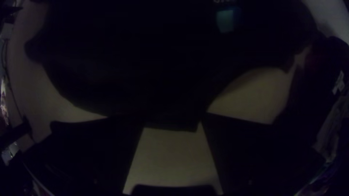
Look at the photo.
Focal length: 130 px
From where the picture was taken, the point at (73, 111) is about 122 millimetres away.
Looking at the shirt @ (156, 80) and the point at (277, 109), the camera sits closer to the shirt @ (156, 80).
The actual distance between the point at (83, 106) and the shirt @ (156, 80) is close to 83 millimetres.
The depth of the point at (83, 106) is 102 millimetres.
